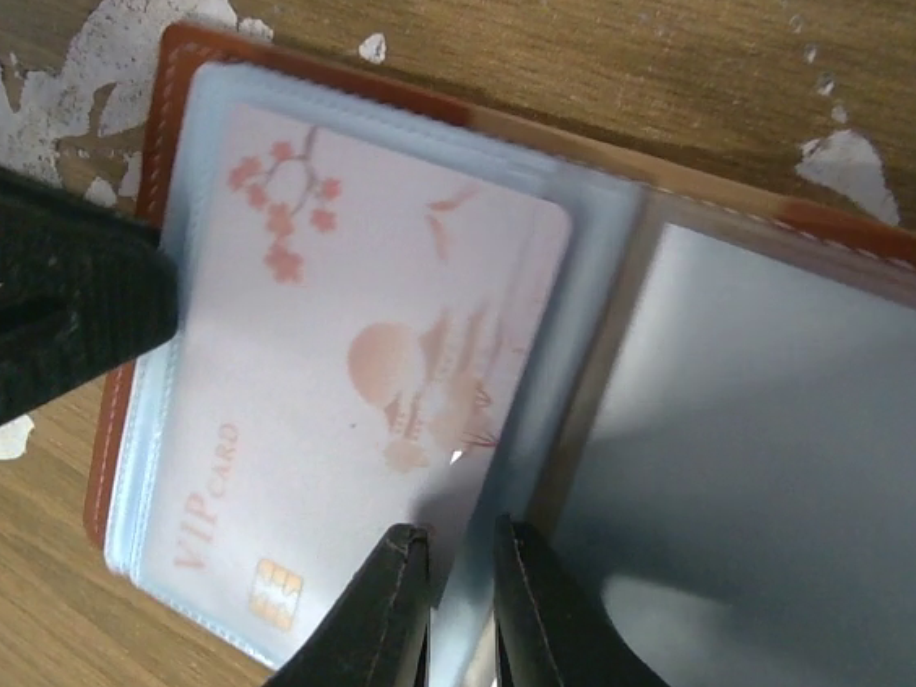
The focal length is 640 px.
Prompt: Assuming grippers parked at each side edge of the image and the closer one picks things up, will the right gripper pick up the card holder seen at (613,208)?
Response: yes

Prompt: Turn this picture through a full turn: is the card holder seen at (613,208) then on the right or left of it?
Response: right

